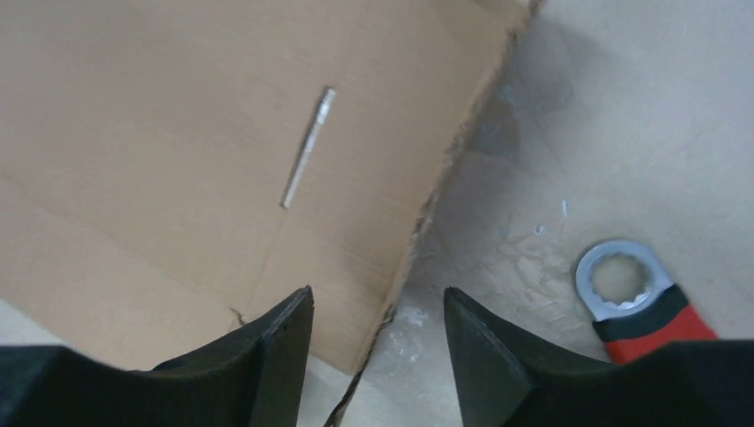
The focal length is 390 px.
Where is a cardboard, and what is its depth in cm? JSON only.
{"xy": [161, 91], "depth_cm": 19.0}
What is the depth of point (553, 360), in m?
0.075
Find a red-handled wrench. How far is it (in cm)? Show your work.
Pixel: (639, 324)
Edge pixels: (598, 334), (671, 279)
Size in the image = sqrt((671 - 598)^2 + (334 - 279)^2) = 91 px
Actual size: about 3.4 cm
Depth = focal length * actual size / size in the image = 390 * 3.4 / 91 = 14.6 cm
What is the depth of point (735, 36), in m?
0.137
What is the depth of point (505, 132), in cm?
15.8
